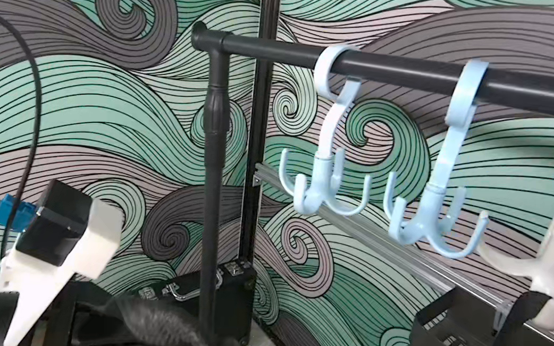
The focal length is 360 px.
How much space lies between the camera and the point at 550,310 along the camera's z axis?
0.239 meters

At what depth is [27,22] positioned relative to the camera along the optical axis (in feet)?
1.606

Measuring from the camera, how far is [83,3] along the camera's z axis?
0.535 m

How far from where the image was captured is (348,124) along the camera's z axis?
0.708m

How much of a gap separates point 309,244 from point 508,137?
416mm

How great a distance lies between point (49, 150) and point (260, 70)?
0.480 metres

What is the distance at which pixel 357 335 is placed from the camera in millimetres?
768

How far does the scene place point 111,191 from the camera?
2.259 ft

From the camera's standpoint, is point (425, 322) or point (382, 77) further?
point (425, 322)

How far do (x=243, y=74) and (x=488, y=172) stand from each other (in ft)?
1.616

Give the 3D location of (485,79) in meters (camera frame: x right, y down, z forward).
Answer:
(0.109, -0.048, 0.217)

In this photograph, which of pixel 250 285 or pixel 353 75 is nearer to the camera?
pixel 353 75

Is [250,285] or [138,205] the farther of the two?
[250,285]

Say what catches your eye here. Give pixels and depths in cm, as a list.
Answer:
- matt black metal rail [408,69]: 23.9 cm

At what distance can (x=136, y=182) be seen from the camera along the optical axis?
2.368 feet

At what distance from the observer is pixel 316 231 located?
80.5cm

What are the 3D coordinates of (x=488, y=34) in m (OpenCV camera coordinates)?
(0.271, -0.173, 0.527)

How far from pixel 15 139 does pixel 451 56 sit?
0.692 metres
